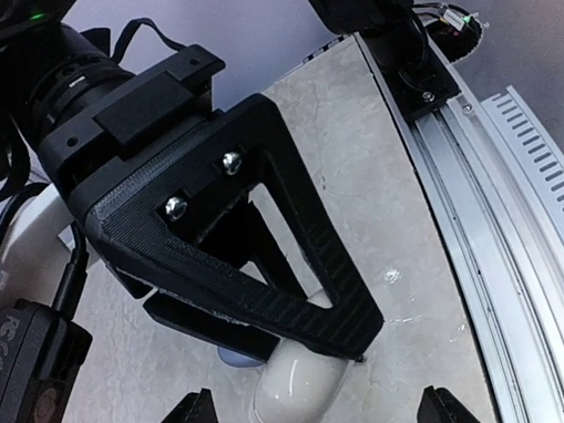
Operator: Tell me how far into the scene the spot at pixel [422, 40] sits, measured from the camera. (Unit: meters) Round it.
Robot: 0.39
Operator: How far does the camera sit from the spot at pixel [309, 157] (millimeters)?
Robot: 465
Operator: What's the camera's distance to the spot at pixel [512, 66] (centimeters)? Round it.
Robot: 34
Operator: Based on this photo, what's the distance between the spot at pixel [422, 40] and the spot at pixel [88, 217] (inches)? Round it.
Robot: 16
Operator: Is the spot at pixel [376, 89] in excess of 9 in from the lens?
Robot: yes
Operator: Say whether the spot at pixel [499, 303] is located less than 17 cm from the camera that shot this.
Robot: no
